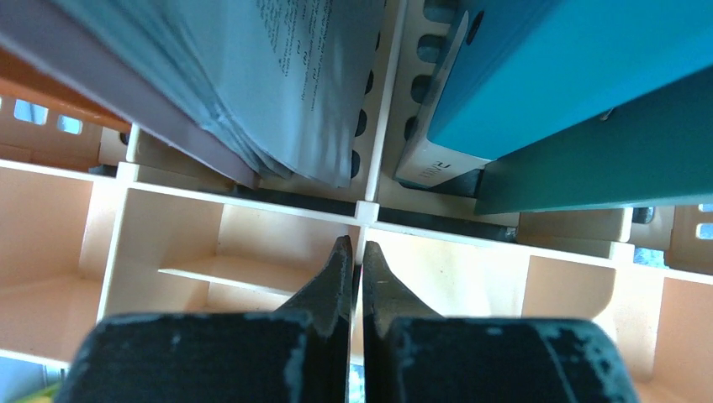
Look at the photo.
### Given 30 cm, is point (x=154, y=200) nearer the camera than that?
yes

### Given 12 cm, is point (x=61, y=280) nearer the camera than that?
no

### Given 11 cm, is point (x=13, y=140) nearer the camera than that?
no

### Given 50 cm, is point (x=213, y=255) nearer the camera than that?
yes

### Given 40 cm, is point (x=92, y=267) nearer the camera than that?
yes

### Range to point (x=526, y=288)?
~0.203 m

